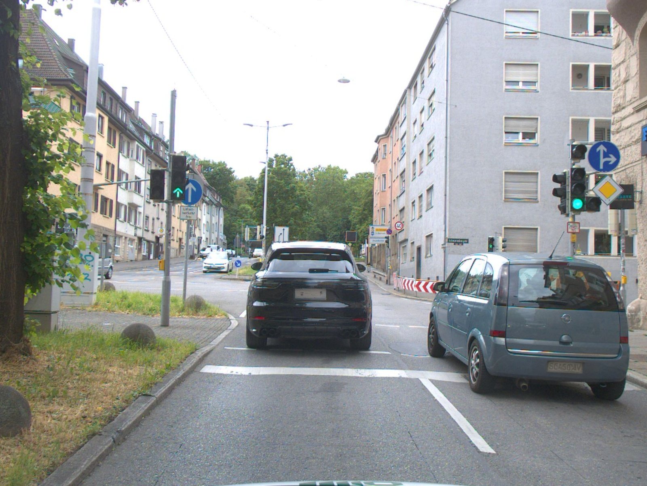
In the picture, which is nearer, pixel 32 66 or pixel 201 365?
pixel 32 66

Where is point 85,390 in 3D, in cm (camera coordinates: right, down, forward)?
(-224, 133, 615)

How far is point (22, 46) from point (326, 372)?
16.2ft

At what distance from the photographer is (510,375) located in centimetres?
699

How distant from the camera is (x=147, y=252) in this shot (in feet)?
233

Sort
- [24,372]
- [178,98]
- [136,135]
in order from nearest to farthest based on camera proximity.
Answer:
[24,372]
[178,98]
[136,135]

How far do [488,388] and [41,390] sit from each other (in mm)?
4592

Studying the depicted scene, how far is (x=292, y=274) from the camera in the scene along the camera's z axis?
9366 mm

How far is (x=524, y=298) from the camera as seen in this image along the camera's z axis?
7.13 meters

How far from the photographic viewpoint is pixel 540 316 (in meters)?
6.92

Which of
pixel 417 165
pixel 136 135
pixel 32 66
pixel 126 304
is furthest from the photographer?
pixel 136 135

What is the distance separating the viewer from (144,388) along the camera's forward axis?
256 inches

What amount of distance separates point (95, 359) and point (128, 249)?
5878 centimetres

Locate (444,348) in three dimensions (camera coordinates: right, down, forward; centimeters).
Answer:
(182, 151, 984)

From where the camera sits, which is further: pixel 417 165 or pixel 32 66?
pixel 417 165

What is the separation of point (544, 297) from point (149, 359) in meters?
4.67

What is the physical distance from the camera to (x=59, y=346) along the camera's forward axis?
756cm

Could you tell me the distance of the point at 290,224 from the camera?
218 feet

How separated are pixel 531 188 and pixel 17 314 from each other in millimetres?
30175

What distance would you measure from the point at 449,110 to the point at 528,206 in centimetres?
620

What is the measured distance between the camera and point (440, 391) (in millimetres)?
7253

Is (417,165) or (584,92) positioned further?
(417,165)

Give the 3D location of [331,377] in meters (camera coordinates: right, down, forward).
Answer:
(0.09, 1.57, 8.02)
